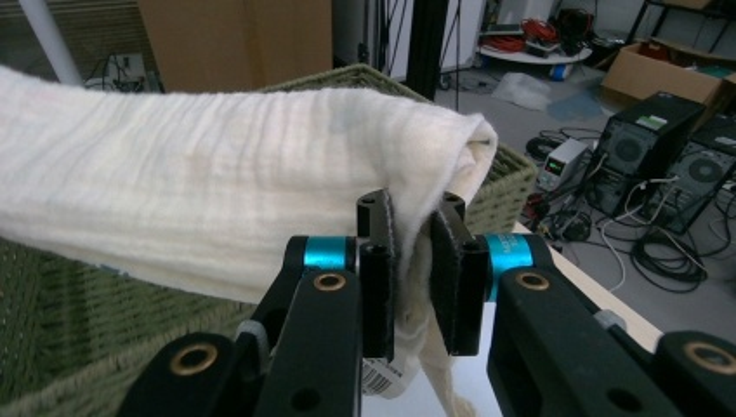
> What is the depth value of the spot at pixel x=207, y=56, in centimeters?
Estimated at 157.0 cm.
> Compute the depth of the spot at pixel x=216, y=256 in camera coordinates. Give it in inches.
5.5 in from the camera.
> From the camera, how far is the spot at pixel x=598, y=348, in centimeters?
Maybe 5.1 cm.
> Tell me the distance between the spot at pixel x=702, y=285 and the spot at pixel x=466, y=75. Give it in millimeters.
About 1744 mm.
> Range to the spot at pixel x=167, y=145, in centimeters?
Depth: 15.0 cm.
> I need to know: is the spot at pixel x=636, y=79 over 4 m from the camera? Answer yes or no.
No
